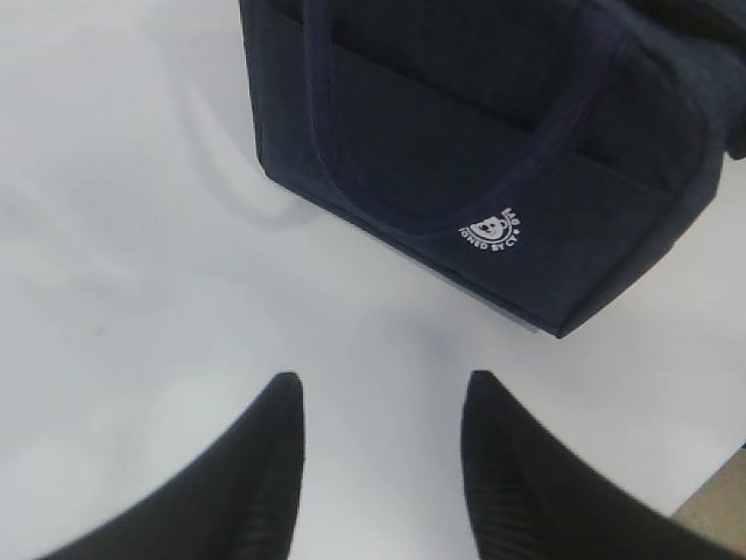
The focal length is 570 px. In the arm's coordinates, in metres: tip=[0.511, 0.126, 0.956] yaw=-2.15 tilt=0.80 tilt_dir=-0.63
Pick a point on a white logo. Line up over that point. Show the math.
White logo: at (495, 233)
Going straight down, the gripper lands at: (358, 489)
Gap right in the picture ≈ 0.066 m
Gap up in the picture ≈ 0.117 m
Picture right, in the arm's axes = (cos(yaw), sin(yaw)) = (cos(-2.15), sin(-2.15)) = (-0.547, -0.837)
Picture up, in the arm's axes = (-sin(yaw), cos(yaw)) = (0.837, -0.547)
Move = gap right × picture right + gap up × picture up = 0.066 × (-0.547, -0.837) + 0.117 × (0.837, -0.547) = (0.062, -0.119) m
Target = tip + move = (0.511, 0.126) + (0.062, -0.119) = (0.573, 0.007) m
Length of the move = √(0.062² + (-0.119)²) = 0.134 m
Lined up before the move (within 0.02 m)? 0.134 ≥ 0.02, so no
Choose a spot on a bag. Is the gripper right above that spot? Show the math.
Bag: at (532, 146)
Going straight down, the gripper lands at: (358, 489)
Gap right in the picture ≈ 0.061 m
Gap up in the picture ≈ 0.117 m
Picture right, in the arm's axes = (cos(yaw), sin(yaw)) = (cos(-2.15), sin(-2.15)) = (-0.547, -0.837)
Picture up, in the arm's axes = (-sin(yaw), cos(yaw)) = (0.837, -0.547)
Move = gap right × picture right + gap up × picture up = 0.061 × (-0.547, -0.837) + 0.117 × (0.837, -0.547) = (0.065, -0.115) m
Target = tip + move = (0.511, 0.126) + (0.065, -0.115) = (0.576, 0.011) m
Length of the move = √(0.065² + (-0.115)²) = 0.132 m
Lined up (within 0.02 m)? 0.132 ≥ 0.02, so no
